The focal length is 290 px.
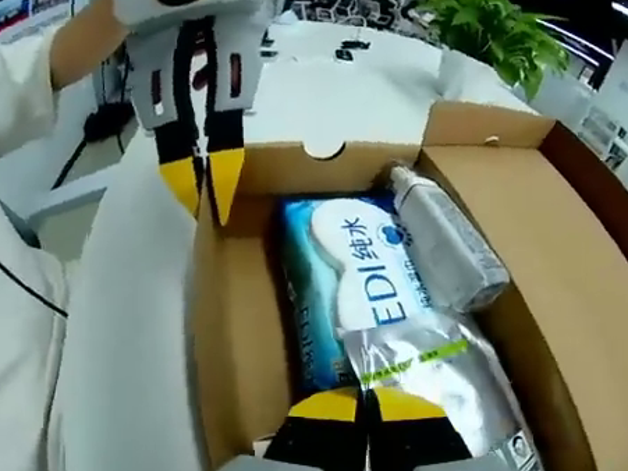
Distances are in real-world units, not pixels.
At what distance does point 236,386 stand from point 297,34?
1048 millimetres

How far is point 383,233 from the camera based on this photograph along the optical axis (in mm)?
179

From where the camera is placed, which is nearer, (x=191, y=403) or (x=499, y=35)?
(x=191, y=403)

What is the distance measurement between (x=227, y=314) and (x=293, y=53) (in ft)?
2.244

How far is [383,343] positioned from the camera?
12.7cm

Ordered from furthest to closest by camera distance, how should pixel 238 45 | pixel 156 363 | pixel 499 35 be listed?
1. pixel 499 35
2. pixel 156 363
3. pixel 238 45

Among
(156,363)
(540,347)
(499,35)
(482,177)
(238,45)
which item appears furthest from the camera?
(499,35)

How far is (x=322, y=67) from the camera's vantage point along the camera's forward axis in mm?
591

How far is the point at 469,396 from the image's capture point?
11.5 centimetres

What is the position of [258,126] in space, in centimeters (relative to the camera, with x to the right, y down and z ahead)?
(-7.6, -14.3, 36.2)

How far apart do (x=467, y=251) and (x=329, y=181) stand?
111 millimetres

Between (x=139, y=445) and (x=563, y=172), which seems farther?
(x=563, y=172)

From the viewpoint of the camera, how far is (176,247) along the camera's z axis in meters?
0.221

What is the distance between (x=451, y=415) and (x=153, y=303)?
7.95 inches

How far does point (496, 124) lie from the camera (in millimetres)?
198

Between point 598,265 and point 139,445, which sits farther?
point 598,265

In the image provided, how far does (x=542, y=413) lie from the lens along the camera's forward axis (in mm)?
98

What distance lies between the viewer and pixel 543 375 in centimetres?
10.3

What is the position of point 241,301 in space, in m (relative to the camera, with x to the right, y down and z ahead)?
(-0.051, 0.045, 0.194)

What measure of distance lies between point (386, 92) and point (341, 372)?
585 mm

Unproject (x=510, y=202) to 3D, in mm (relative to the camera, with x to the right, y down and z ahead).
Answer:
(139, -26, 175)

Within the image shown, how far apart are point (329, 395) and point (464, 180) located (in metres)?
0.166

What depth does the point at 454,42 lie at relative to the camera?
480 mm
